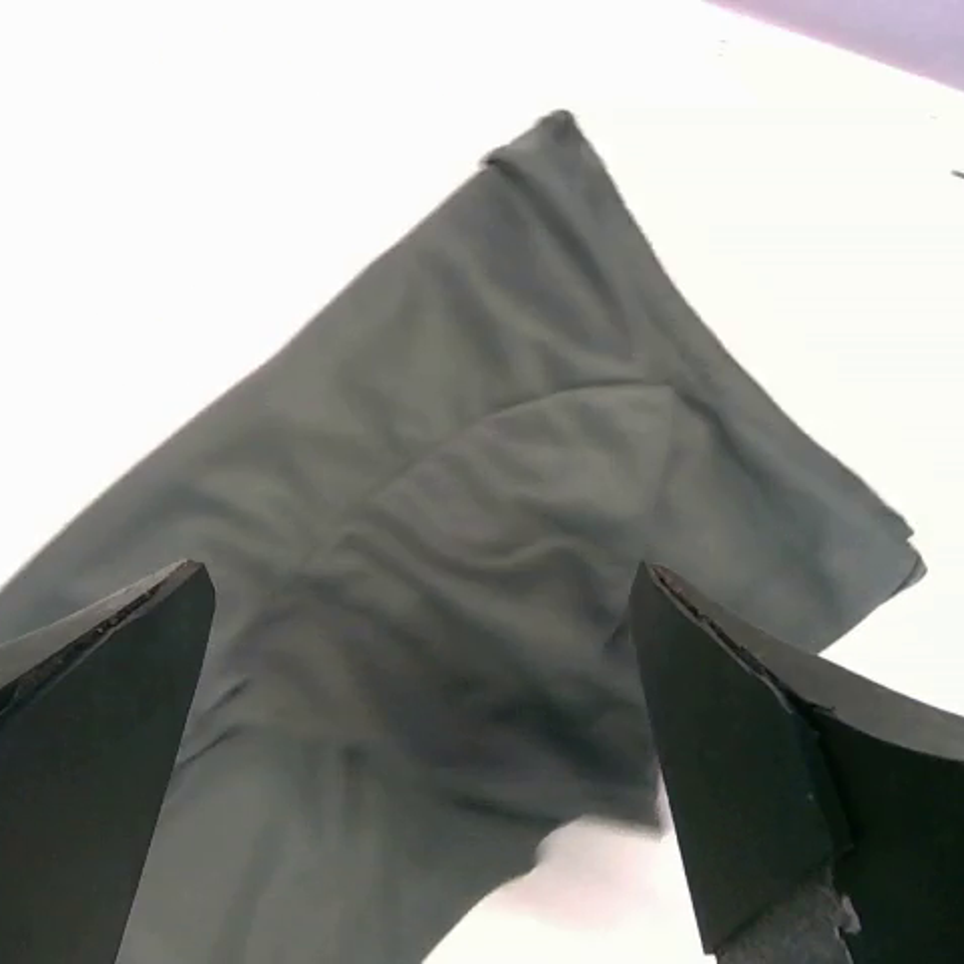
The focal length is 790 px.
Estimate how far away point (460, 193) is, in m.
0.283
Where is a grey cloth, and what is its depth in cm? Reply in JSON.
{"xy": [422, 507], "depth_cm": 28.2}
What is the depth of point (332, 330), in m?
0.289
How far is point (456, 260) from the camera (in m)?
0.282
